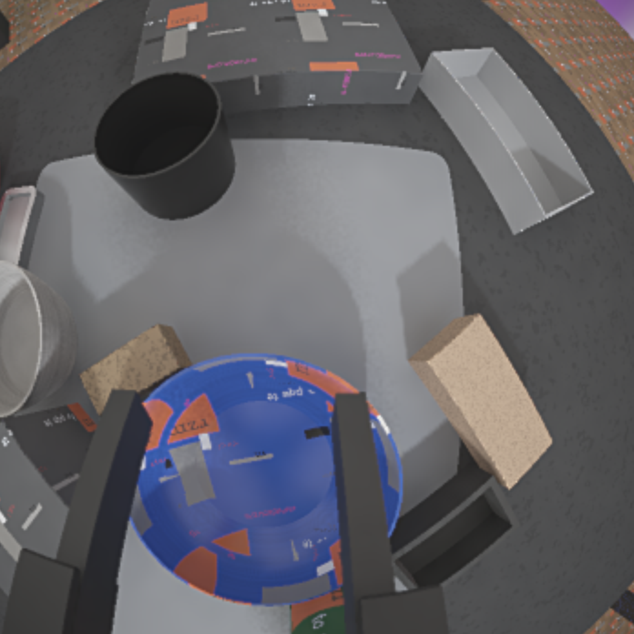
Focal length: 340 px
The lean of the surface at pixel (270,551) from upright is 44 degrees.
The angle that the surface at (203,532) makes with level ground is 48 degrees.
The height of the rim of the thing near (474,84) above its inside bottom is 4.2 cm.
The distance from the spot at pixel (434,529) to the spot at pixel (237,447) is 14.7 cm.
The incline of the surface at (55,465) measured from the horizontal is 90 degrees.
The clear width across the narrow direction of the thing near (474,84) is 8.0 cm.
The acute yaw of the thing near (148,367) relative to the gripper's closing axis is 30 degrees.
